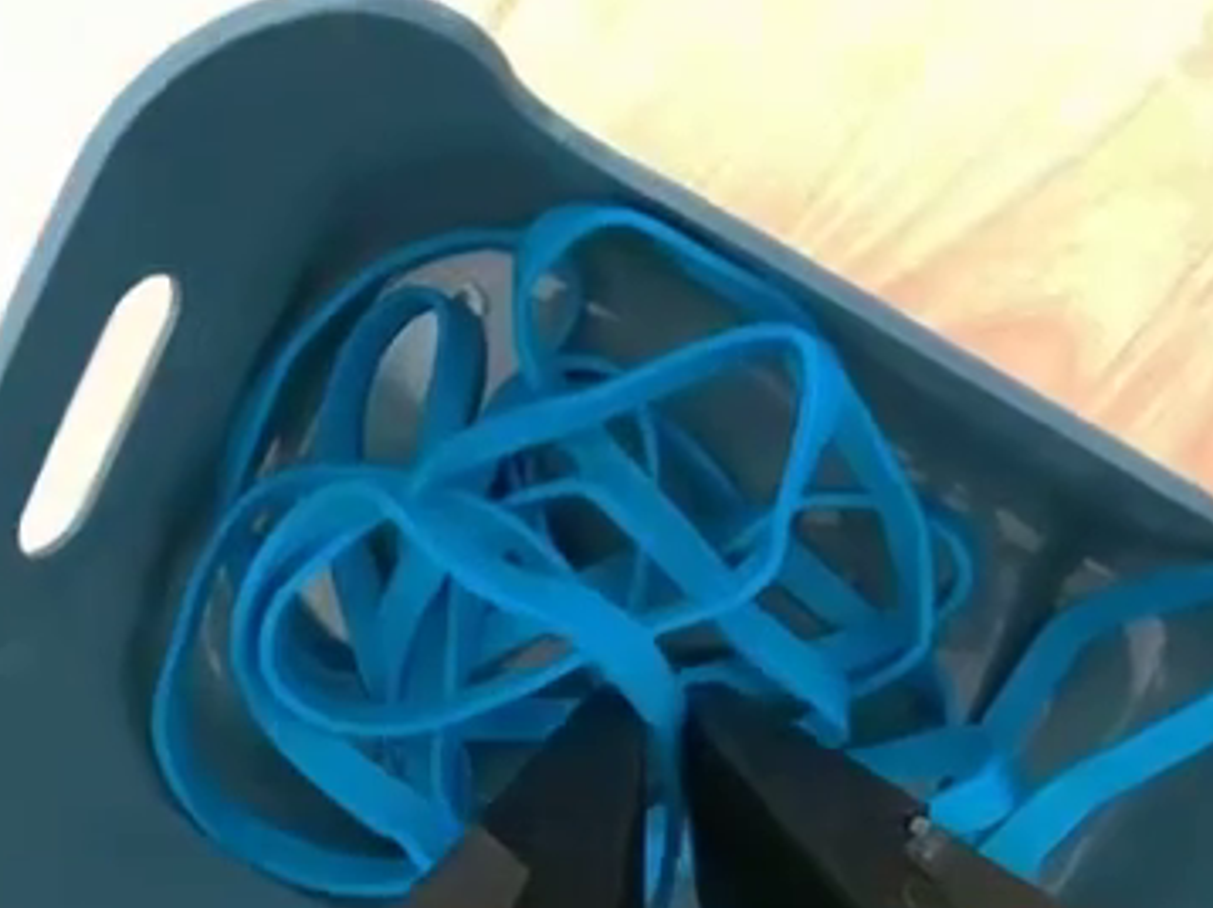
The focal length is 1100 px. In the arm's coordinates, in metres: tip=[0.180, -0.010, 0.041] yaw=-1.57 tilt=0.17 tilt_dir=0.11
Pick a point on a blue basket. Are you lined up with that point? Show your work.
Blue basket: pixel (330, 133)
Spot straight below the gripper: (631, 618)
Error right in the image ≈ -0.033 m
Error up in the image ≈ 0.062 m
Image right, in the arm's axes = (cos(yaw), sin(yaw)) = (cos(-1.57), sin(-1.57)) = (0.001, -1.000)
Image up, in the arm's axes = (-sin(yaw), cos(yaw)) = (1.000, 0.001)
Move = error right × image right + error up × image up = -0.033 × (0.001, -1.000) + 0.062 × (1.000, 0.001) = (0.062, 0.033) m
Goal = tip + move = (0.180, -0.010) + (0.062, 0.033) = (0.242, 0.023) m
Length of the move = √(0.062² + 0.033²) = 0.070 m
Lined up (within 0.02 m)? 0.070 ≥ 0.02, so no
